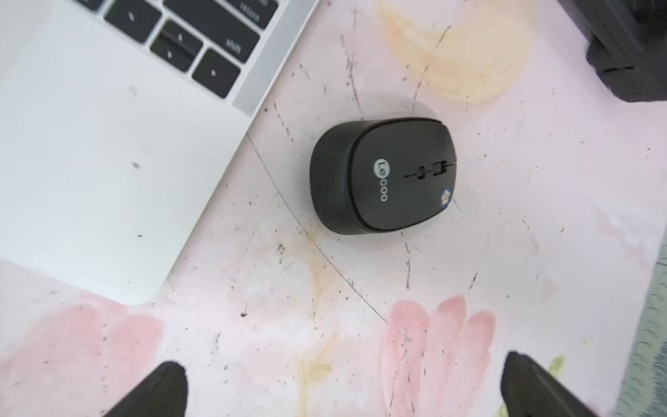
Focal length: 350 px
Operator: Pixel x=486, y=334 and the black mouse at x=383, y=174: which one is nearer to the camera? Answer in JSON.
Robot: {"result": "black mouse at x=383, y=174"}
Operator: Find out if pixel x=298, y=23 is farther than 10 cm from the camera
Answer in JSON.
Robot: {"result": true}
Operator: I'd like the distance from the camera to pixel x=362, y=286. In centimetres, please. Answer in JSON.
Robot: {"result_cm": 21.8}
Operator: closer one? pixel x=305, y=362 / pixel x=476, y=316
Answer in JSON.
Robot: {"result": "pixel x=305, y=362"}
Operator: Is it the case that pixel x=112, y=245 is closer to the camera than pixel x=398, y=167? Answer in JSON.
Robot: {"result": true}
